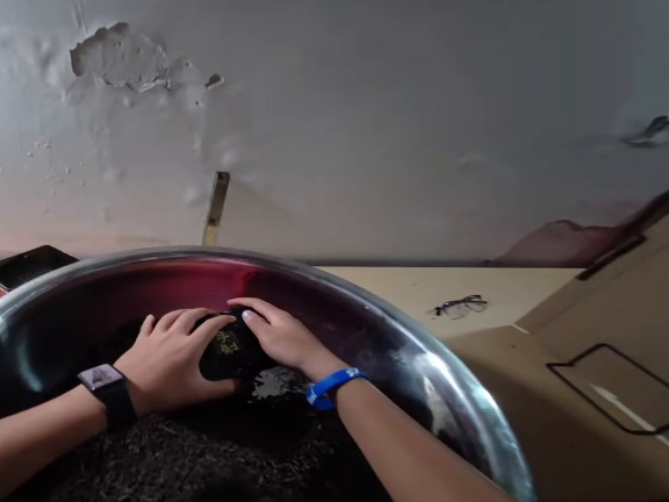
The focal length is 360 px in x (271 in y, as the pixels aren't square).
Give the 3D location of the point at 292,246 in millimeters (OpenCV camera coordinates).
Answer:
(-104, -15, 945)

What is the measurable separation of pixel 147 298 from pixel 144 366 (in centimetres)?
25.8

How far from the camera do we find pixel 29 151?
0.530m

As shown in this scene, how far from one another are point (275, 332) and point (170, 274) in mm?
241

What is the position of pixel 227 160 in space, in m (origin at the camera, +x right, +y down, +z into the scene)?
(-0.209, -0.244, 0.718)

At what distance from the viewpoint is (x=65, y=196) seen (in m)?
0.616

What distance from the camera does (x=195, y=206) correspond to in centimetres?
75.4

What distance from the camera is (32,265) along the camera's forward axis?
18.14 inches

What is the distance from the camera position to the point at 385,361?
55.3 cm

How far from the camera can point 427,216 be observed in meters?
1.106

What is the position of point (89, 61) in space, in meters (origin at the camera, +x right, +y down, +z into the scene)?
(-0.375, -0.411, 0.491)

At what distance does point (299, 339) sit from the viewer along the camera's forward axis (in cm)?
38.2

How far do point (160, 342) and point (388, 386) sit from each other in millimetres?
336

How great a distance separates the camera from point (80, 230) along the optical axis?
69.2 cm

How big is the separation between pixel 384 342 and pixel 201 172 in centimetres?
51.8

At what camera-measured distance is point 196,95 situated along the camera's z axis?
60.2 centimetres
